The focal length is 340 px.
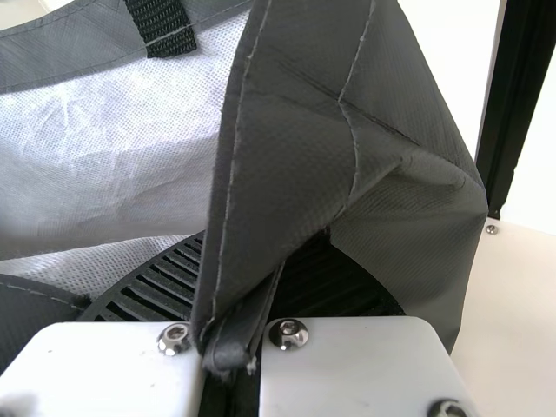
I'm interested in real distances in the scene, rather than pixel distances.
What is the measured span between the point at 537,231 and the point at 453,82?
22.3cm

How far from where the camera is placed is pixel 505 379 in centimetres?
33.0

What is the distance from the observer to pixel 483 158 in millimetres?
384

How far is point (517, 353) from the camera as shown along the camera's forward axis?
0.341m

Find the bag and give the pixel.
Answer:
(399, 227)

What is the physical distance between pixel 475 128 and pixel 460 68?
0.236ft

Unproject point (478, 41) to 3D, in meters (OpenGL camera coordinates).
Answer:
(0.177, 0.148, -0.300)

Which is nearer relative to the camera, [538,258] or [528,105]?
[528,105]

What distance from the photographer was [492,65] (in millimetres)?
307

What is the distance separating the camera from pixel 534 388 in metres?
0.320

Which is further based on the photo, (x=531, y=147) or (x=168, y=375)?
(x=531, y=147)

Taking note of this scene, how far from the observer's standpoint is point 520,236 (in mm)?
416

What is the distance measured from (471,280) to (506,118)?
0.186 metres

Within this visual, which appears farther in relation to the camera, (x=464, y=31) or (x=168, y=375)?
(x=464, y=31)

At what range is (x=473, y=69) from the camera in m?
0.320

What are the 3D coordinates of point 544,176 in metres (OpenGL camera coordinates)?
(0.282, 0.033, -0.359)

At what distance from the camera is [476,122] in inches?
14.06

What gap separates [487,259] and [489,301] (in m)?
0.055
